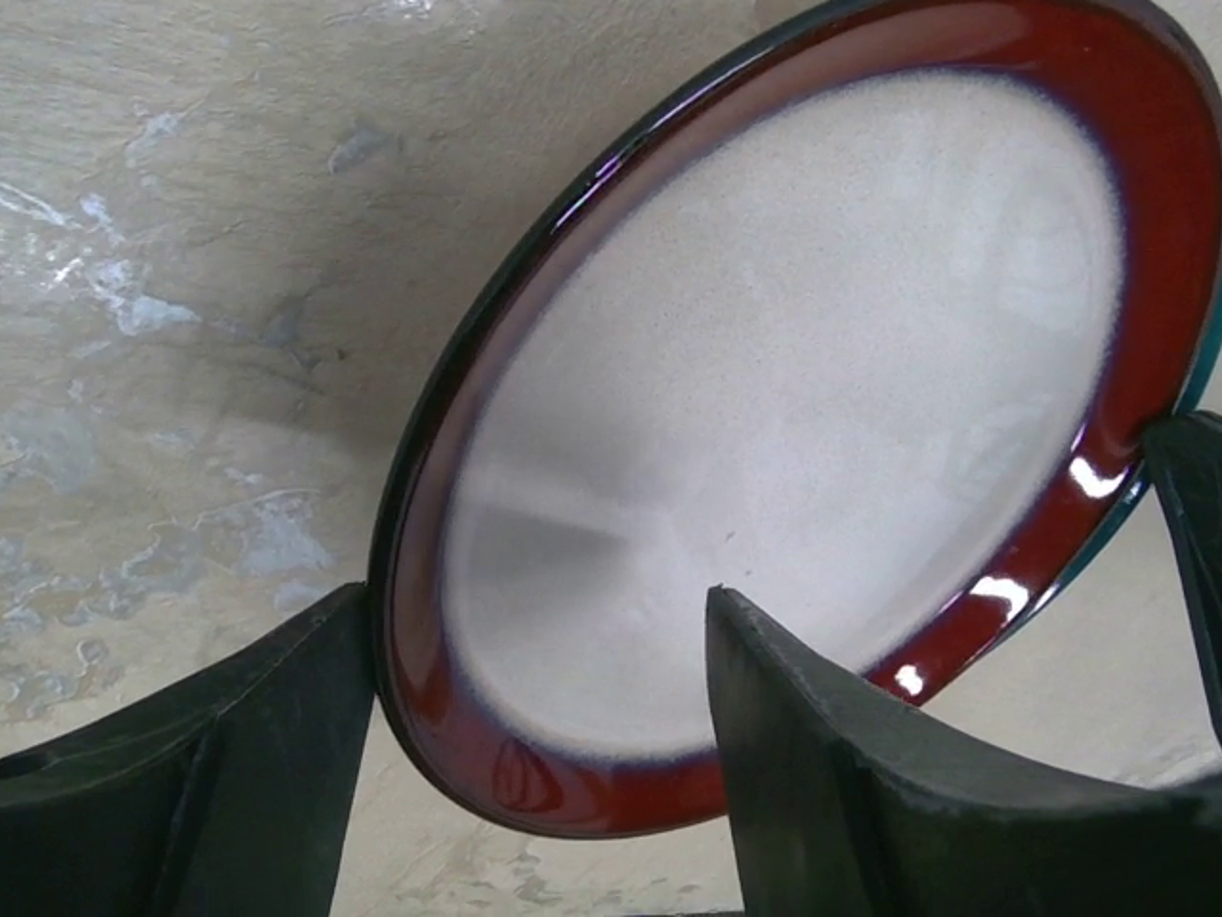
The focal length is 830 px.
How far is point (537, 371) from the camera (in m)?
0.157
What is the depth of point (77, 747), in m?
0.077
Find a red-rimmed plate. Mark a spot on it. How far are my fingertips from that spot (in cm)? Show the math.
Where the fingertips would meet: pixel (542, 599), depth ≈ 14.8 cm
Red-rimmed plate: pixel (833, 335), depth ≈ 18.1 cm
Ahead = object depth − fingertip depth = 18.1 − 14.8 = 3.3 cm
Right of the fingertips ≈ 6.2 cm
Down from the fingertips ≈ -5.2 cm
Straight-line distance = √(ahead² + right² + down²) = √(3.3² + 6.2² + (-5.2)²) = 8.7 cm
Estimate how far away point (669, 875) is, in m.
0.325
